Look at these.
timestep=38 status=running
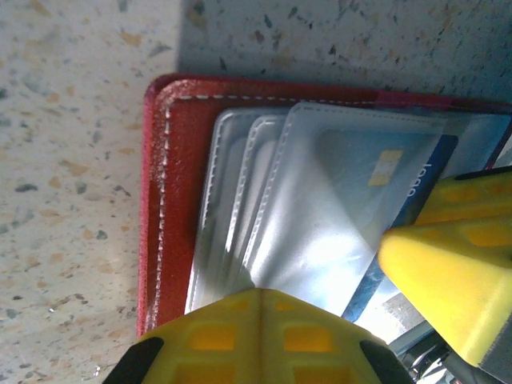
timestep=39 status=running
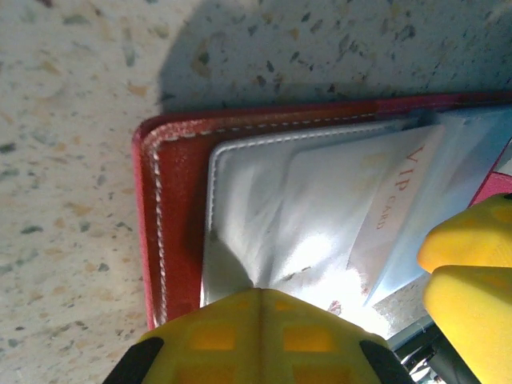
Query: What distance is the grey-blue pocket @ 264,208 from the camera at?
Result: about 7.5 cm
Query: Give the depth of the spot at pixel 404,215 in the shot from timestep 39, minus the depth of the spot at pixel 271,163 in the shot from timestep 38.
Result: 5.2 cm
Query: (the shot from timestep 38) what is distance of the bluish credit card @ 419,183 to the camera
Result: about 10.5 cm
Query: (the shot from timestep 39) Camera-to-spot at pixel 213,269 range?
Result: about 7.7 cm
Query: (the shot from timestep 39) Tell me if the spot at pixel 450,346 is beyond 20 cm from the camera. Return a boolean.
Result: true
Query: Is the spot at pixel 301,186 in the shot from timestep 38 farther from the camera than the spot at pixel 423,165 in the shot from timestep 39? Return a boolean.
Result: false
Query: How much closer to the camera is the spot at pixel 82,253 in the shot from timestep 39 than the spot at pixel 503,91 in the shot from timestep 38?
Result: 6.3 cm
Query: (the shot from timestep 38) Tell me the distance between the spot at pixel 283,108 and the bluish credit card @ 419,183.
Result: about 6.6 cm
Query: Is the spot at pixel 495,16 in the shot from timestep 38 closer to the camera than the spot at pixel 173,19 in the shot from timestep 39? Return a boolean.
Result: false
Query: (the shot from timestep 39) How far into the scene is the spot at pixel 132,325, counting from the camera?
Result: about 8.2 cm
